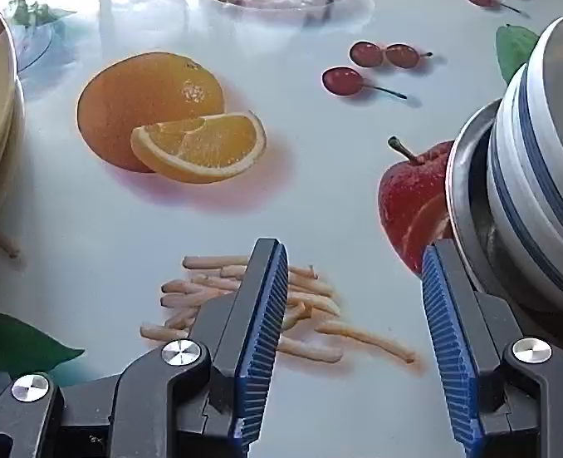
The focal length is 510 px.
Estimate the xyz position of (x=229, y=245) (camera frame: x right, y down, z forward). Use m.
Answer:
(-0.019, 0.006, 0.187)

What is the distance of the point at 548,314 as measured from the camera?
13.7cm

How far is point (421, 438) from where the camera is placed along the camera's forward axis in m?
0.163

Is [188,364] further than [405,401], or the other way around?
[405,401]

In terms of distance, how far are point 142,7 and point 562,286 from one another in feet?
0.736

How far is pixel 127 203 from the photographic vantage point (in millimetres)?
187

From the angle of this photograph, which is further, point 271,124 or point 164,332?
point 271,124

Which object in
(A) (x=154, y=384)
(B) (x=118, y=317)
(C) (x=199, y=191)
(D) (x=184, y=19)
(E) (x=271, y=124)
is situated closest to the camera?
(A) (x=154, y=384)

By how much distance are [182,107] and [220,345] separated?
0.473ft

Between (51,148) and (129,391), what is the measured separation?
0.474 feet

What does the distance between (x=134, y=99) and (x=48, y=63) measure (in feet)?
0.158

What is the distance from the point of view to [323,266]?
0.189m

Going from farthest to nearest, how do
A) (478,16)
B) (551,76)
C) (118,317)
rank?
(478,16)
(118,317)
(551,76)

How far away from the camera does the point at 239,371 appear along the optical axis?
84 millimetres

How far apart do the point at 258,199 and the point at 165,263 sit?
0.146 ft

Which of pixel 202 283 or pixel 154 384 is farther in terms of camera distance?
pixel 202 283

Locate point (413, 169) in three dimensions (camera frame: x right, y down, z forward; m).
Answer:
(0.057, -0.025, 0.216)

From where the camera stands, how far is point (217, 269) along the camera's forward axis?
0.597ft

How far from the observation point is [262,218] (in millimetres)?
194

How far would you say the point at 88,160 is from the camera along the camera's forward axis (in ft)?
0.628

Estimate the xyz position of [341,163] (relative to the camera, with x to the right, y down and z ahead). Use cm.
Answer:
(2.5, -2.7, 21.2)

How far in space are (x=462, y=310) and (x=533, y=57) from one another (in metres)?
0.083

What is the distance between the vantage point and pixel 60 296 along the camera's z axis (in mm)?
166
